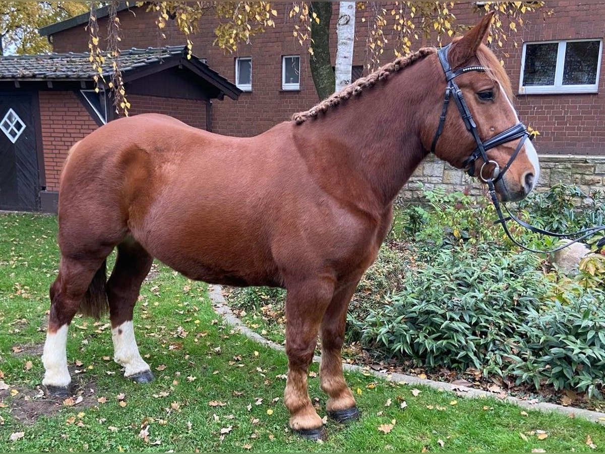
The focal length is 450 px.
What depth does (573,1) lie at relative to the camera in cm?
980

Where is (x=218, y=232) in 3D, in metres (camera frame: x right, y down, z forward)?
(-0.54, 0.03, 2.90)

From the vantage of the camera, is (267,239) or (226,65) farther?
(226,65)

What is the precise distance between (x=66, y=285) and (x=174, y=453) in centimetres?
147

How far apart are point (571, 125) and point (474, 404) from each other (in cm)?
935

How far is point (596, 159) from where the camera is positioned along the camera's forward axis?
837 cm

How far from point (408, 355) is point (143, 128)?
2.95 metres

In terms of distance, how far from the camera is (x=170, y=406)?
343cm

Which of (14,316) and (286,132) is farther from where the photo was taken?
(14,316)

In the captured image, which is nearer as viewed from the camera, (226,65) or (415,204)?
(415,204)

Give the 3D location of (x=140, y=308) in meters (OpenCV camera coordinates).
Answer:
(-1.99, 1.01, 5.57)

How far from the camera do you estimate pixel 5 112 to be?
11695mm

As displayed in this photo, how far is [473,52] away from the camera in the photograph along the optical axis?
2.38m

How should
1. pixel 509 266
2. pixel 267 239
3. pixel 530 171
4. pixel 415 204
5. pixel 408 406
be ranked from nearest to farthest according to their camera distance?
pixel 530 171, pixel 267 239, pixel 408 406, pixel 509 266, pixel 415 204

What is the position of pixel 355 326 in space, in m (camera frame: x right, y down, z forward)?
(0.52, 0.98, 4.45)

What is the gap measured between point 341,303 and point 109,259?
560cm

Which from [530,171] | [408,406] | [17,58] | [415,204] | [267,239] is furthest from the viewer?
[17,58]

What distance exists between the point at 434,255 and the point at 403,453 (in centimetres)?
298

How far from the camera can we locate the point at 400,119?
2.60 m

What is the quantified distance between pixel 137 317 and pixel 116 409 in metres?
2.02

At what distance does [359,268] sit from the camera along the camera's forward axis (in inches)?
111

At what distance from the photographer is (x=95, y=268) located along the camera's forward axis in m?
3.41

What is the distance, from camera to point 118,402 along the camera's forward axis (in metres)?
3.46
